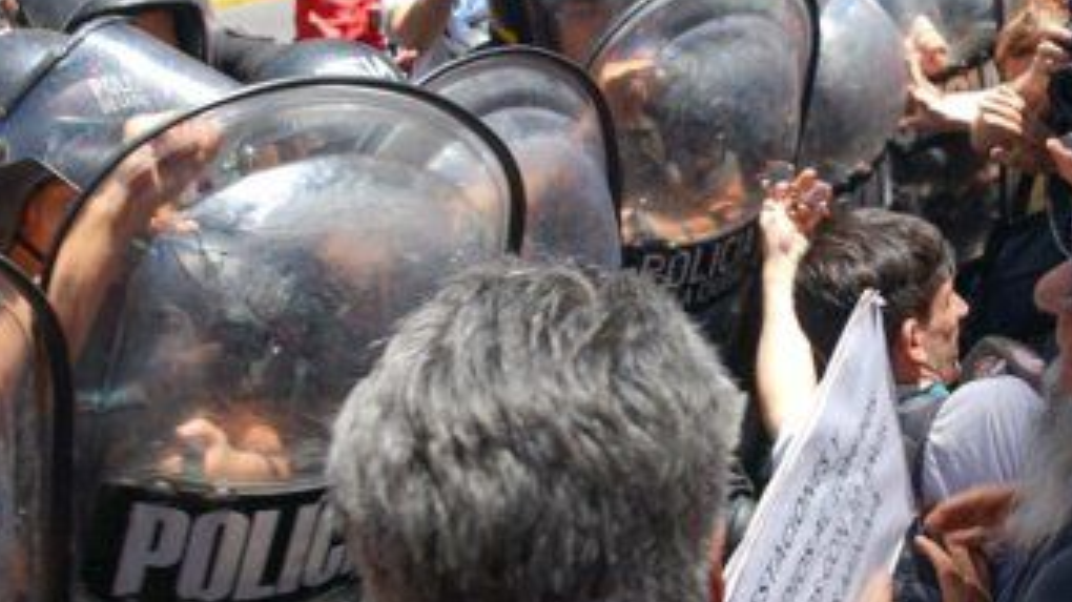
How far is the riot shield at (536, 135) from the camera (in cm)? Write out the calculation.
Edges: (481, 49), (618, 264)
True size ≈ 37.4 cm
Apparent size = √((618 − 481)² + (264 − 49)²) = 255 px
Focal length ≈ 1740 px
Depth = focal length × true size / apparent size = 1740 × 37.4 / 255 = 255.2 cm
